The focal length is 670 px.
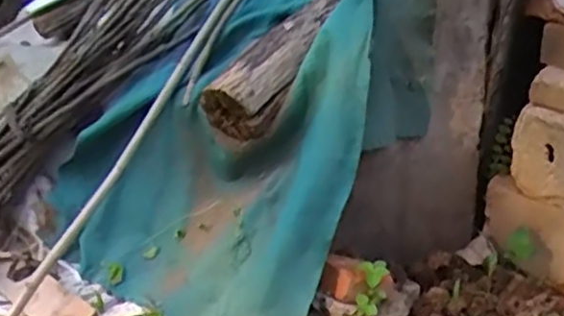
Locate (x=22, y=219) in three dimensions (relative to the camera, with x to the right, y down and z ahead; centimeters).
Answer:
(-55.9, 13.2, 147.3)

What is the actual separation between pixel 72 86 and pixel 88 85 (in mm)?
35

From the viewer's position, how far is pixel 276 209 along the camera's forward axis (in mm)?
1272

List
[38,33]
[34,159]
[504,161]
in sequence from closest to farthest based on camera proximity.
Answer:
[34,159]
[504,161]
[38,33]

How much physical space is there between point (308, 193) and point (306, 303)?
0.659 ft

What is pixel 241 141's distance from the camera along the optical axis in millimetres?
1349

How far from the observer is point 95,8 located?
162.9 cm

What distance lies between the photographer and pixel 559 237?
1.448m

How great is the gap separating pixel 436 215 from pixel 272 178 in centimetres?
43.0

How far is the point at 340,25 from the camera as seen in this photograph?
1.284m

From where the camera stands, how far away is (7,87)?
84.29 inches

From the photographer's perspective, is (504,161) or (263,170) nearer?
(263,170)

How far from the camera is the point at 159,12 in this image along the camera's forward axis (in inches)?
64.43

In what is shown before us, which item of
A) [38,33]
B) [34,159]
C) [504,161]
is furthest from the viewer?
[38,33]

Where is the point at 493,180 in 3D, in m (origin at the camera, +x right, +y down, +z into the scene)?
(0.495, 0.052, 1.548)

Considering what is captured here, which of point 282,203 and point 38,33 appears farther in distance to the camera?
point 38,33

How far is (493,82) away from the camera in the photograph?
4.853 feet

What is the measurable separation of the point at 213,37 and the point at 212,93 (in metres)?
0.212

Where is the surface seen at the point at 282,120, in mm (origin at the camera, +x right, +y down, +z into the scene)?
(2, -73, 1309)

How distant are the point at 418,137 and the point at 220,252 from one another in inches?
18.65

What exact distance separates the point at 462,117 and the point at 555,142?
0.202m

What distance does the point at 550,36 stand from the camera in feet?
4.562

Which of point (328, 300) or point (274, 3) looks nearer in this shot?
point (328, 300)
